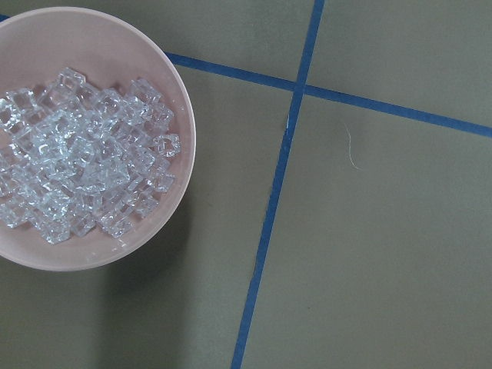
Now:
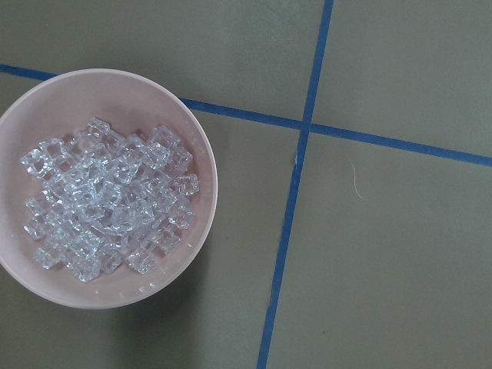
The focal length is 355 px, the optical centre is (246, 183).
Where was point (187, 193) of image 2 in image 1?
[168, 154]
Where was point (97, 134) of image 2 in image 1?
[70, 85]
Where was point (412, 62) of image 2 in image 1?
[419, 22]
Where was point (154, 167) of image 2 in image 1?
[130, 122]
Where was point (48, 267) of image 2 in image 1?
[12, 225]
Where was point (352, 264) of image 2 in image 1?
[342, 237]
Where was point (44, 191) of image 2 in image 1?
[12, 145]
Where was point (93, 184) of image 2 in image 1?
[63, 139]
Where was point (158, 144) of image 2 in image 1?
[136, 99]
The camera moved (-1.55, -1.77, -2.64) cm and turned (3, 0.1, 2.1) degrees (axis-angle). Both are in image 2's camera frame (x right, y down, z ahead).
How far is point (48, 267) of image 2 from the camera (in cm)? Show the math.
Match in image 1: (12, 225)
Lens distortion: small
With the camera's turn undone = (12, 225) rotated by (-3, -0.1, -2.1) degrees = (11, 253)
Disparity in x = 11 - 48 = -37 px
Pixels from centre = 11 - 246 = -235 px
Depth = (focal length * move right - pixels from centre * move ahead) / disparity = (355 * (-1.55) - (-235) * (-2.64)) / (-37) = (-550.25 - 620.4) / (-37) = -1170.65 / (-37) = 31.6 cm
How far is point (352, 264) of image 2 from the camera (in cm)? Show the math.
Match in image 1: (342, 237)
Lens distortion: small
With the camera's turn undone = (342, 237) rotated by (-3, -0.1, -2.1) degrees = (344, 253)
Disparity in y = 253 - 264 = -11 px
Pixels from centre = 253 - 183 = 70 px
Depth = (focal length * move down - pixels from centre * move ahead) / disparity = (355 * (-1.77) - 70 * (-2.64)) / (-11) = (-628.35 - (-184.8)) / (-11) = -443.55 / (-11) = 40.3 cm
